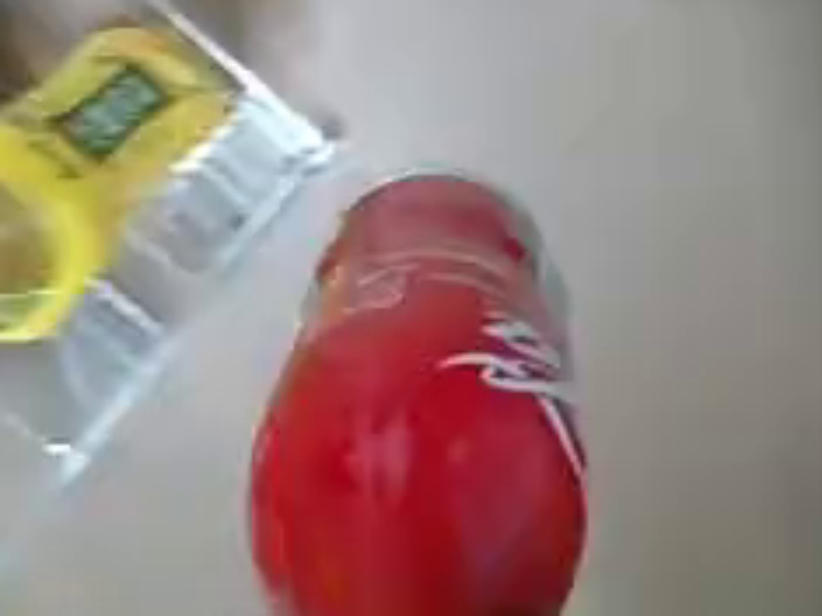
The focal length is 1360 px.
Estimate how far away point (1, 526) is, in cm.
63.6
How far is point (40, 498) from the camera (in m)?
0.63
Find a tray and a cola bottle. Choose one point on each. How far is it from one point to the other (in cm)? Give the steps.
Tray: pixel (99, 414), depth ~ 60.8 cm
Cola bottle: pixel (417, 435), depth ~ 18.5 cm
Difference in the image plane ~ 16.9 cm
Depth difference = 60.8 - 18.5 = 42.3 cm
Straight-line distance = sqrt(difference in the image plane**2 + depth difference**2) = sqrt(16.9**2 + 42.3**2) = 45.6 cm
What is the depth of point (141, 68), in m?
0.50
